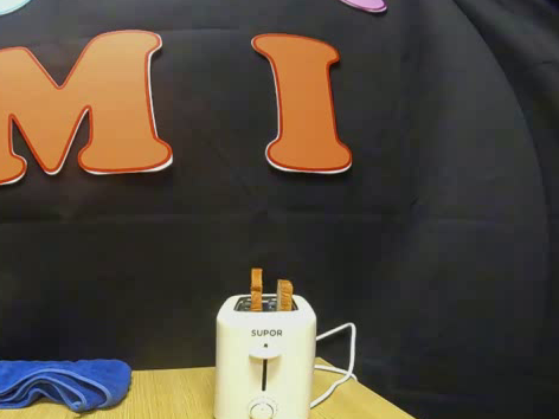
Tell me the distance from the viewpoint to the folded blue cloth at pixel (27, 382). 44 centimeters
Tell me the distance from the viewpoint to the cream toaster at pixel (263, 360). 44 centimeters
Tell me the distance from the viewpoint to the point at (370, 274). 74 centimeters
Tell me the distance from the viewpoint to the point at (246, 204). 67 centimeters
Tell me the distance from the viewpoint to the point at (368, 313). 74 centimeters
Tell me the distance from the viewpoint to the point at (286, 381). 44 centimeters
